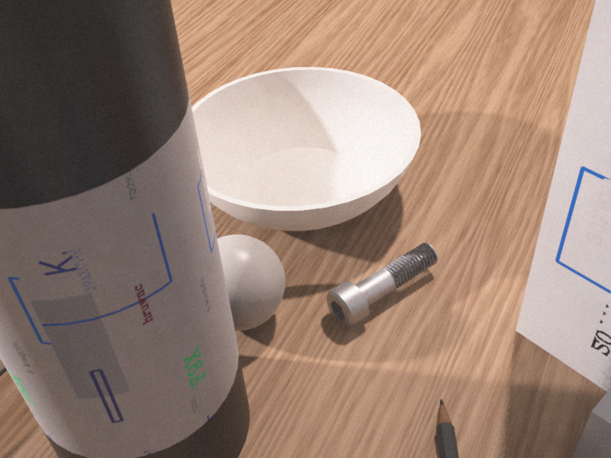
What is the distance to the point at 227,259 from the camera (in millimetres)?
292

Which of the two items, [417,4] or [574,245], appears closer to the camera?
[574,245]

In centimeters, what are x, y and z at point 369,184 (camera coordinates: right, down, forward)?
(3.5, -2.4, 37.7)

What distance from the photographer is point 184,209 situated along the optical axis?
7.29 inches

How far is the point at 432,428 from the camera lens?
276 mm

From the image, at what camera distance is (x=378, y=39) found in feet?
1.676

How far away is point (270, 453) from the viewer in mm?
272

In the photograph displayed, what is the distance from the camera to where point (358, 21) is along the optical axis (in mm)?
533

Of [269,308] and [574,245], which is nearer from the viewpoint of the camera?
[574,245]

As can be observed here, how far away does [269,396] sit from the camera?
0.954 feet

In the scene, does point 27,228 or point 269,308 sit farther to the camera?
point 269,308

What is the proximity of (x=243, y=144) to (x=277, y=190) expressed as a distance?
4.0cm

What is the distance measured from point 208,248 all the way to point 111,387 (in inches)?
1.93

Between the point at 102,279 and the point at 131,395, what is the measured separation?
0.049m

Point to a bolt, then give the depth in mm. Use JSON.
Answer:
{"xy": [377, 285], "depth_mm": 314}

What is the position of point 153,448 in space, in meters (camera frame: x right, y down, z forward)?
(-0.050, 0.072, 0.228)

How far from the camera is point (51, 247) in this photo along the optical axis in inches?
6.44

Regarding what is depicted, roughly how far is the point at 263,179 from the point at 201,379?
184mm
